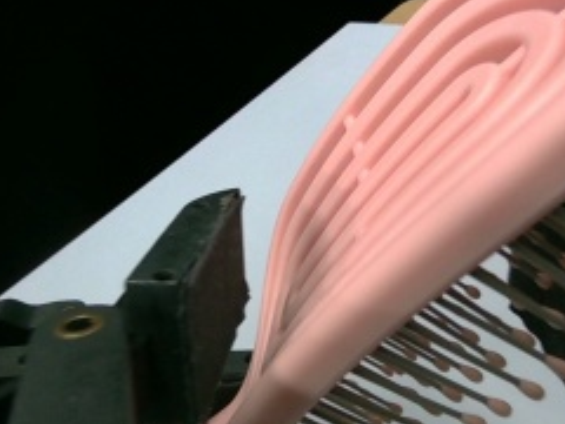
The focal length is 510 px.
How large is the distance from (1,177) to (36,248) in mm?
180

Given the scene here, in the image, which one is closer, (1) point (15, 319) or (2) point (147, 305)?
(2) point (147, 305)

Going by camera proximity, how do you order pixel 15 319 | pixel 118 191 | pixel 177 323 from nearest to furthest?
1. pixel 177 323
2. pixel 15 319
3. pixel 118 191

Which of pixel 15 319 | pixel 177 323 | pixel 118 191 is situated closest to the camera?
pixel 177 323

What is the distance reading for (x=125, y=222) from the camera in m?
0.474

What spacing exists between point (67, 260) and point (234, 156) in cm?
17.2

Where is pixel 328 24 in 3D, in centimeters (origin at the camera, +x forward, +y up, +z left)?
(150.9, 56.1, -14.0)

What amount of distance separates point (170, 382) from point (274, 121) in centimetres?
42.7

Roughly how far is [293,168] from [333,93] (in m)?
0.106

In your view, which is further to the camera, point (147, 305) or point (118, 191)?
point (118, 191)

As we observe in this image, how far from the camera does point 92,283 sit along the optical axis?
16.53 inches

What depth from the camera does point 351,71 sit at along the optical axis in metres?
0.482

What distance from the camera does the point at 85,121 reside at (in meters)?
1.170

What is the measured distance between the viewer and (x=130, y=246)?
0.438 meters

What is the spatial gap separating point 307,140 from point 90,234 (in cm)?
21.9

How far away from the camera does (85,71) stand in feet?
3.733

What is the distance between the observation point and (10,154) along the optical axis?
109.5cm

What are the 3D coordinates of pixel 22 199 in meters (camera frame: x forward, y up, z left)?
(1.138, 0.029, 0.544)

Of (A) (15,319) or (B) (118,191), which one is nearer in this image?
(A) (15,319)

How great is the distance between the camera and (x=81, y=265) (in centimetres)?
45.1

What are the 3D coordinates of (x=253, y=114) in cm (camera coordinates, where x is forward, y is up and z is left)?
(51.5, 9.8, 2.8)

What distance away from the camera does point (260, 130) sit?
482 mm

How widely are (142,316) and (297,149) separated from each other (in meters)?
0.360
